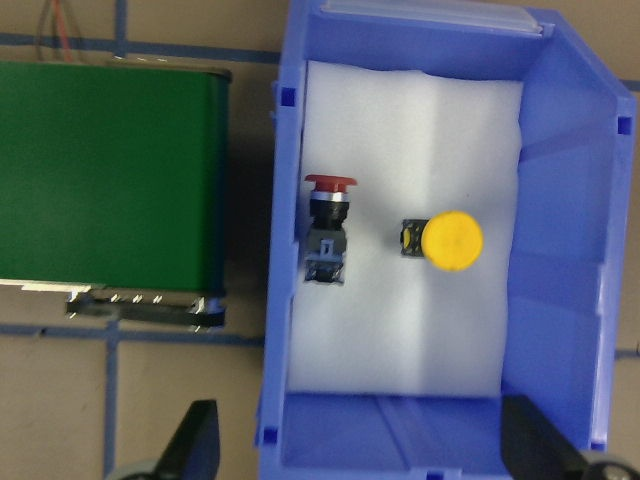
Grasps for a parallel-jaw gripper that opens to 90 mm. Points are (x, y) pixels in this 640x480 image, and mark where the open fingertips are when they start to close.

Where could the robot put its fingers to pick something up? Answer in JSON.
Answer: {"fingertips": [[432, 282], [444, 195]]}

